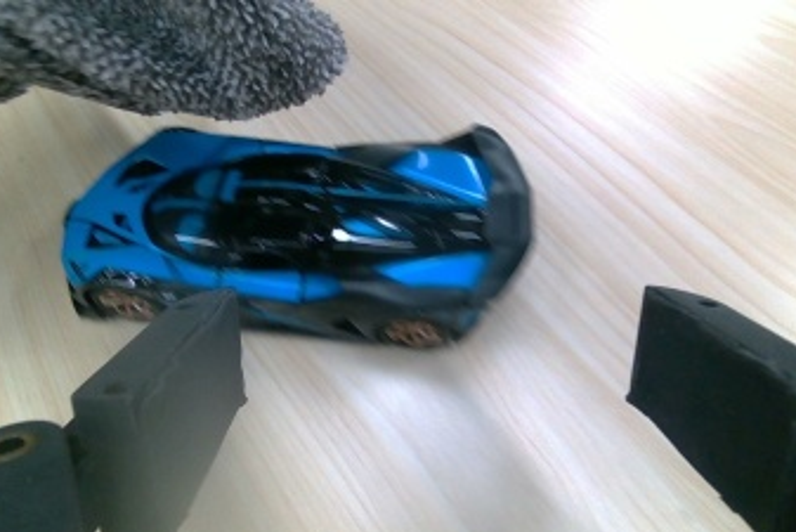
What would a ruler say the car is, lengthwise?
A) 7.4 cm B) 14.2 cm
B
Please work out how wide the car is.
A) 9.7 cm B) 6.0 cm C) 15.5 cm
B
